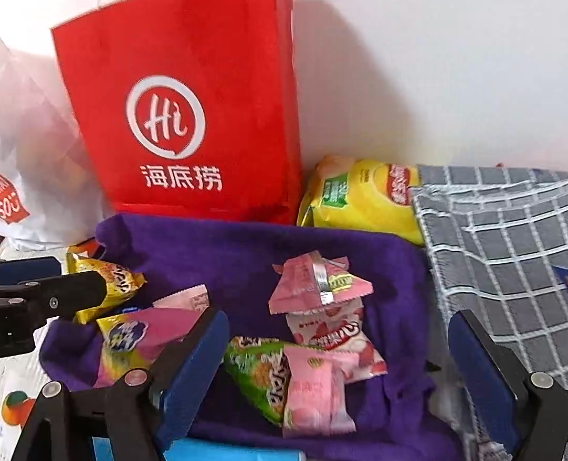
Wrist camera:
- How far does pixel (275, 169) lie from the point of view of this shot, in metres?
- Approximately 0.28 m.
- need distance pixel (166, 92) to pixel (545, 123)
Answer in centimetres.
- About 45 cm apart.
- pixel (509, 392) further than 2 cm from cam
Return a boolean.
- True
